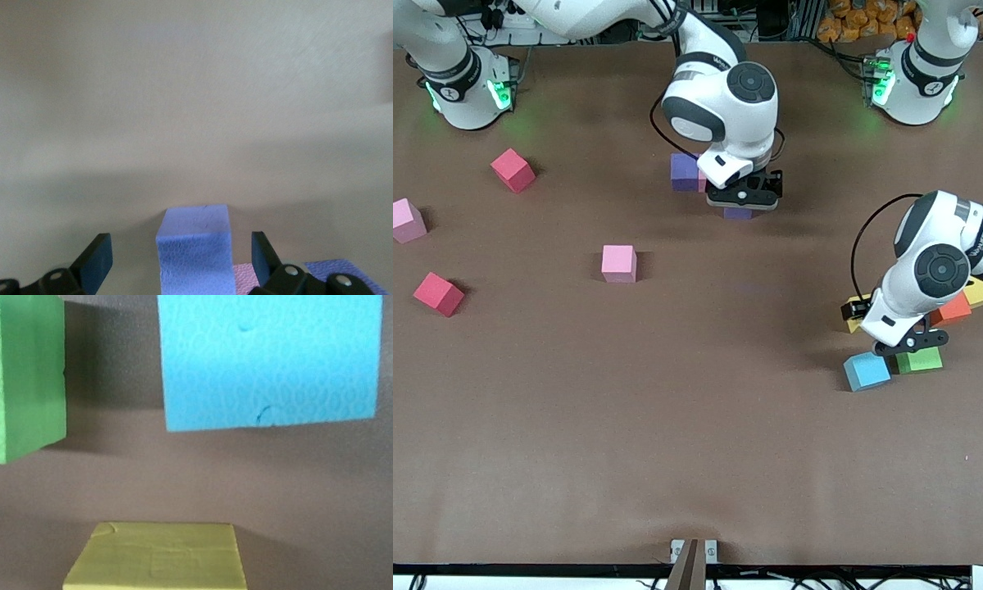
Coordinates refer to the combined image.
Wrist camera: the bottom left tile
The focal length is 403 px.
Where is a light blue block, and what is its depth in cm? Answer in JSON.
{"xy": [268, 325], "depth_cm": 10.8}
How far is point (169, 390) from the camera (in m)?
0.12
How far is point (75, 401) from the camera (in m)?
0.18
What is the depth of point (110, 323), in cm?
17.0
